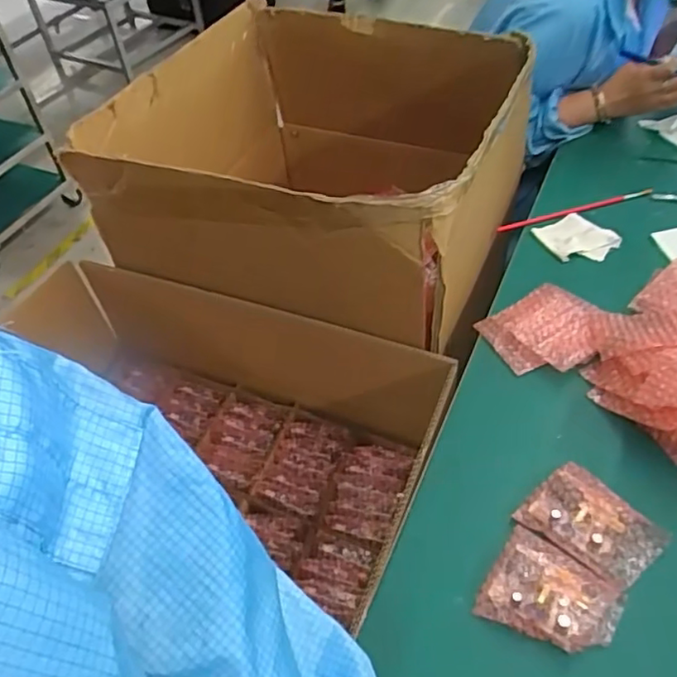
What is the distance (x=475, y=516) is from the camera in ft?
2.24

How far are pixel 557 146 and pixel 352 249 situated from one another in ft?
1.98

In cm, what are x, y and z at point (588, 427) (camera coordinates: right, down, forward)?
(29.1, 10.4, 71.8)

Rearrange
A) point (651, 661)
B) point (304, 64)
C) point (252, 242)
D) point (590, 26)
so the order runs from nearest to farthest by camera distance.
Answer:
point (651, 661), point (252, 242), point (590, 26), point (304, 64)

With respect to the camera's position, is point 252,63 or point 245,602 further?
point 252,63

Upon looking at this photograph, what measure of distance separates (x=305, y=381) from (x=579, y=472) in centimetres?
49.7

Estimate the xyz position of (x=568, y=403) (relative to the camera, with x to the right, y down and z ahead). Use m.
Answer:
(0.277, 0.078, 0.741)

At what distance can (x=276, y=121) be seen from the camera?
4.537 ft

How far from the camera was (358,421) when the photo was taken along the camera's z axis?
1003mm

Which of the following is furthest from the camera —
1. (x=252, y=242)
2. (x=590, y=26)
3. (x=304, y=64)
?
(x=304, y=64)

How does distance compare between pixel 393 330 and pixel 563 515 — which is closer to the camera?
pixel 563 515

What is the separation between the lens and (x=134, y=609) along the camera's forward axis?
0.35 meters

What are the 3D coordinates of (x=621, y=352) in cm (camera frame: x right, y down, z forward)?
(33.8, 1.6, 73.4)

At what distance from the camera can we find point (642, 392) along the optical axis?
65.9cm

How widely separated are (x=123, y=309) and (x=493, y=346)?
0.63m

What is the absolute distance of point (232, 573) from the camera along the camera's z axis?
0.37m

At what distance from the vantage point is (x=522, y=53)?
0.96 m

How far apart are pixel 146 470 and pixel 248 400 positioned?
2.306 ft

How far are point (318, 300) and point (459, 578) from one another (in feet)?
1.32

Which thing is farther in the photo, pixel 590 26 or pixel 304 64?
pixel 304 64

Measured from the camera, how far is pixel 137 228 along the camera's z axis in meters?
0.90

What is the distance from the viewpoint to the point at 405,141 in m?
1.28

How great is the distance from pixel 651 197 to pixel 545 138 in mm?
239
